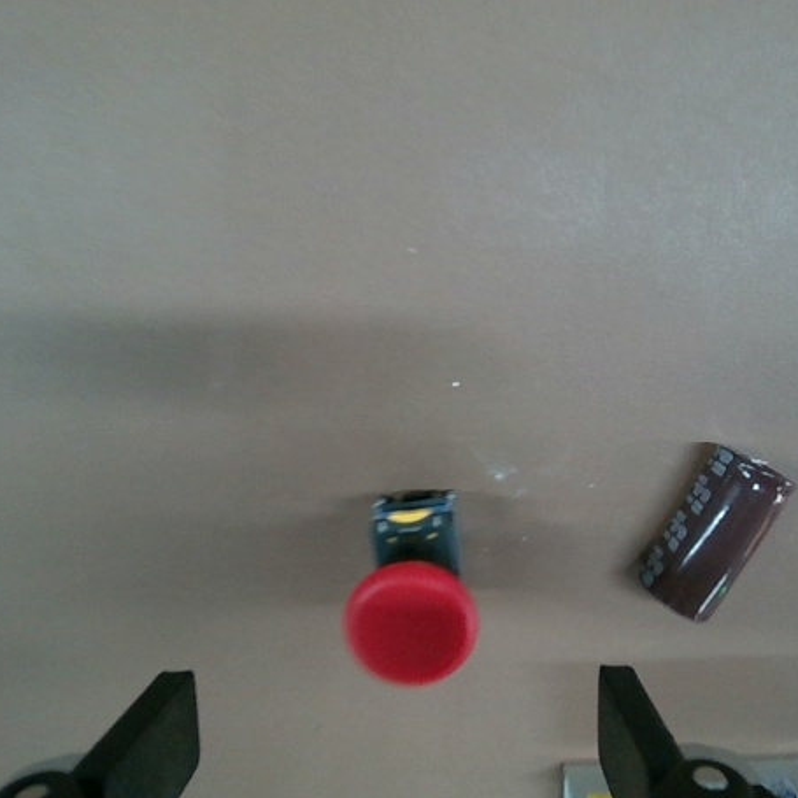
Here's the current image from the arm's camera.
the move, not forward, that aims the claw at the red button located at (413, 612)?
Jog 0.001 metres to the right and 0.005 metres up.
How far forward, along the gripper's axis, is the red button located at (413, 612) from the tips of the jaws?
Close to 0.034 metres.
